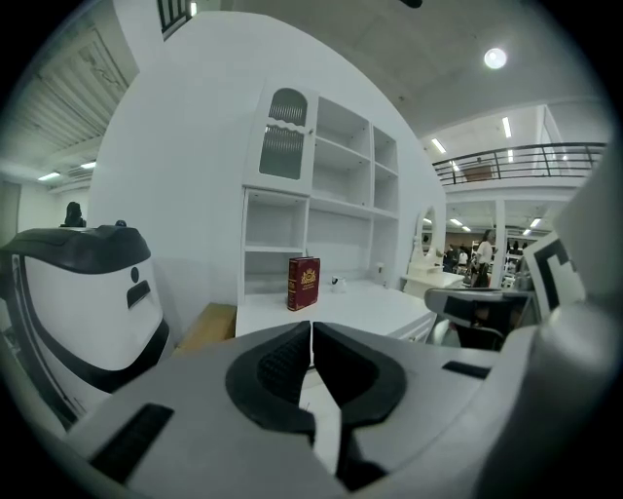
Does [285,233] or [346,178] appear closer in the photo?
[285,233]

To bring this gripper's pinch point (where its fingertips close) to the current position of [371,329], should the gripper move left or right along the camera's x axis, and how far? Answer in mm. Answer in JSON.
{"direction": "right", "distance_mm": 219}

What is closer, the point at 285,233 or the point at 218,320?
the point at 218,320

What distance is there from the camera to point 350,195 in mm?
996

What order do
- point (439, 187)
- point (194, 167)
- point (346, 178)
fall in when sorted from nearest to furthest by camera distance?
1. point (194, 167)
2. point (346, 178)
3. point (439, 187)

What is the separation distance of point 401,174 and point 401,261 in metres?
0.940

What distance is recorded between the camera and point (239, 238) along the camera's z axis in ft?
1.870

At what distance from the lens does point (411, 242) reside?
1493mm

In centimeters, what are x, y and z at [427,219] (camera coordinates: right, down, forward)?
(163.0, -41.0, 170.5)

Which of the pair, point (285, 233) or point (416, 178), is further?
point (416, 178)

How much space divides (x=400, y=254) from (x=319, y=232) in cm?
100.4

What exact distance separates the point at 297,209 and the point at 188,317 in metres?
0.943

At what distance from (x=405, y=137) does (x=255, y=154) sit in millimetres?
1869

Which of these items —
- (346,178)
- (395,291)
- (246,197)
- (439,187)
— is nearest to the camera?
(246,197)

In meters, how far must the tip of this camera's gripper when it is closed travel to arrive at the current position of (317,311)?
0.562

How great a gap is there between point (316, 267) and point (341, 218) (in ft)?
1.706

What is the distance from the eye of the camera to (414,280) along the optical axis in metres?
1.336

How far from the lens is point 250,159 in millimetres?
534

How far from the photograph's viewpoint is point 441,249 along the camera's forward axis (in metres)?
1.864

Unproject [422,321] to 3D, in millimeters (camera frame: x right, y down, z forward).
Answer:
(572, 367, 596)

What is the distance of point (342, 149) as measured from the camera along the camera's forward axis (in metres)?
0.735

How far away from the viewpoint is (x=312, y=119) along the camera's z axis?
0.616m

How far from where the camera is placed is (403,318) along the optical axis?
56.6cm

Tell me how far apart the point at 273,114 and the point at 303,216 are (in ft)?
1.732

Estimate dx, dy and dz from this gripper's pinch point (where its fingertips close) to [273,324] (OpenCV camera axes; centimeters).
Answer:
(-14.5, 22.1, 38.5)

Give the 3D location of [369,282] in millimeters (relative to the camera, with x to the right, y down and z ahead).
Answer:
(482, 271, 1140)

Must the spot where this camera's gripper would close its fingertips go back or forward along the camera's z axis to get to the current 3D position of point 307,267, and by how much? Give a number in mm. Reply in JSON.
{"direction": "forward", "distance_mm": 531}
